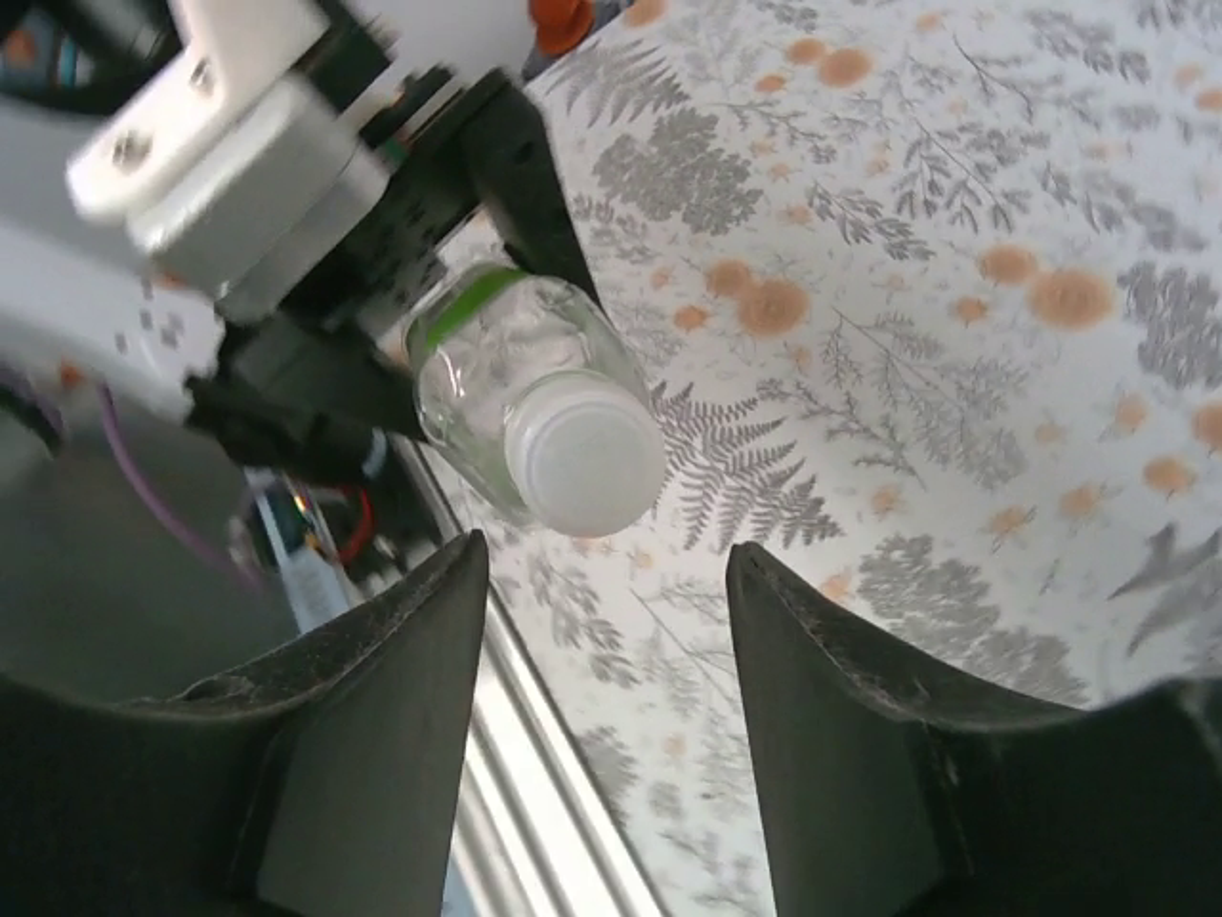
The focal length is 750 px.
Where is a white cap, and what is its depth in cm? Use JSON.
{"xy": [583, 444], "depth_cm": 15.4}
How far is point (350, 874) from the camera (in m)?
0.075
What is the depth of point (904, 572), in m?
0.399
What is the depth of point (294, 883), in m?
0.067
